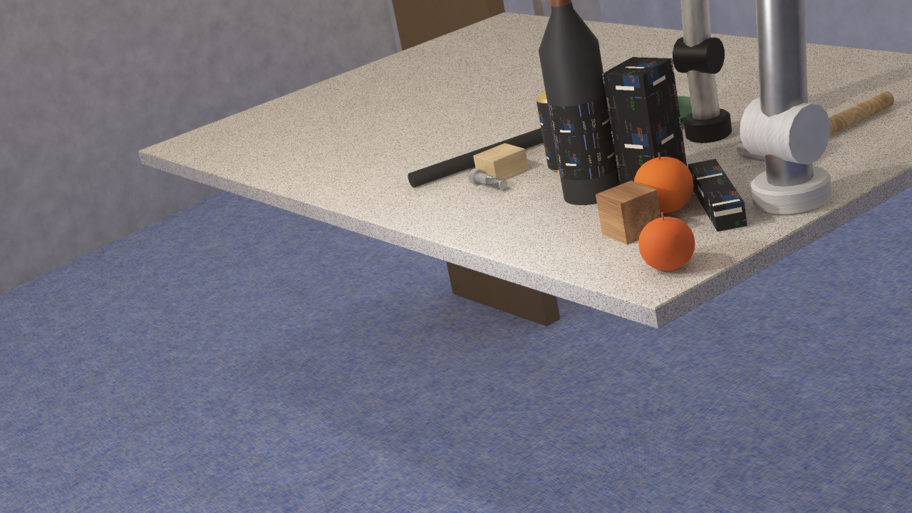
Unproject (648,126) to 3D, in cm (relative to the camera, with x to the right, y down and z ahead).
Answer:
(27.4, -18.6, 214.1)

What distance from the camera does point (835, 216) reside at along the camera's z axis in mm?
2035

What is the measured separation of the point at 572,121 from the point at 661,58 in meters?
0.157

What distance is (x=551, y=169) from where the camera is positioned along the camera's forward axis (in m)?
2.381

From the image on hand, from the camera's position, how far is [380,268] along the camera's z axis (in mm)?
4610

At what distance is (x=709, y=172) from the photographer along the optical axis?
2.144m

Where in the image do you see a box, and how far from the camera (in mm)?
(643, 113), 2136 mm

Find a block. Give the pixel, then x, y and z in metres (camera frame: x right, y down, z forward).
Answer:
(502, 161), at (0.074, -0.151, 2.380)

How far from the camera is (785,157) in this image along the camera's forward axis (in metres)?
2.016

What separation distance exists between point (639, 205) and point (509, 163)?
15.27 inches

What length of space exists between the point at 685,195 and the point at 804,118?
0.201 m

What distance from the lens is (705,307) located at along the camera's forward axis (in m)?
3.932

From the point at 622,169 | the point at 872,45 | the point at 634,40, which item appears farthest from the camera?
the point at 872,45

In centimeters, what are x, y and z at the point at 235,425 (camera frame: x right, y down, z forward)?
(-56.2, 43.0, 381.8)

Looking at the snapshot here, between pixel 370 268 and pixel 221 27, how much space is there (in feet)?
4.560

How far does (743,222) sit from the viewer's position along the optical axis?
2.031m

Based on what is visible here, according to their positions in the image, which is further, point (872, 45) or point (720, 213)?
point (872, 45)

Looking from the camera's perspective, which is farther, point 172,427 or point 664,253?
point 172,427

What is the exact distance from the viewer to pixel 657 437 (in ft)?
11.045
